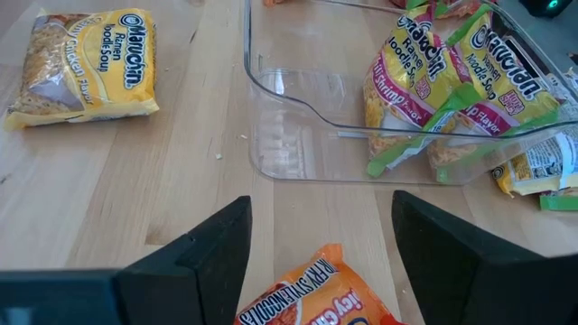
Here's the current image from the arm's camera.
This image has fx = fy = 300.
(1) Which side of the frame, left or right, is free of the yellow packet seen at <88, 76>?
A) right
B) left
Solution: A) right
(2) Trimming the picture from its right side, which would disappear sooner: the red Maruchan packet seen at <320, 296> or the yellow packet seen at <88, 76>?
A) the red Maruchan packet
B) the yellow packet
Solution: A) the red Maruchan packet
